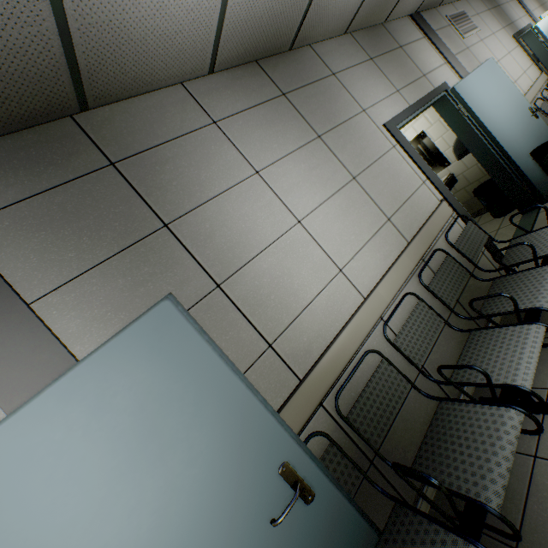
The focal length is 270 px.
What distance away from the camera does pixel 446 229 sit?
9.15 ft

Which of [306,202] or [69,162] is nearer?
[69,162]

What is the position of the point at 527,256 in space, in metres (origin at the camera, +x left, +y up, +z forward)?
(-2.16, 0.15, 2.33)

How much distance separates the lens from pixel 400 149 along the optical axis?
114 inches

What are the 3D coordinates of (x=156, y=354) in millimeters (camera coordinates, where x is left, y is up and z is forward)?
(540, -368, 1258)

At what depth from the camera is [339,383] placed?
1800 millimetres

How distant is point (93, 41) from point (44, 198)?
33.1 inches

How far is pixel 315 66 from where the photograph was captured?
9.08ft

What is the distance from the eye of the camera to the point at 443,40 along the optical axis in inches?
169

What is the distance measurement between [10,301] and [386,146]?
3178mm

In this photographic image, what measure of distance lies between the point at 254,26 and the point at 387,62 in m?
2.14

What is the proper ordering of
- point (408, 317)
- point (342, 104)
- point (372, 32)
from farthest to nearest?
point (372, 32) → point (342, 104) → point (408, 317)

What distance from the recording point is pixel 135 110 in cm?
183

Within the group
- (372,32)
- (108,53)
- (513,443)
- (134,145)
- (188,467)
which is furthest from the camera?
(372,32)

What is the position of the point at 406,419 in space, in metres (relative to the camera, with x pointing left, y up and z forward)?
(-0.92, -1.02, 1.91)

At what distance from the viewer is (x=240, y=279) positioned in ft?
5.74

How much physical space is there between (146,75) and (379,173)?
6.76ft

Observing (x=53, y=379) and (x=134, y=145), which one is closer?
(x=53, y=379)

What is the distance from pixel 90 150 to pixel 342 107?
7.48 feet

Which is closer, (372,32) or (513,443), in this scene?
(513,443)

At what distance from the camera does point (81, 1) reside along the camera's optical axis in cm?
123

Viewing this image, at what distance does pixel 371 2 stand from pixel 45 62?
3344 millimetres

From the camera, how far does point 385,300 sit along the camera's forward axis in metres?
2.12
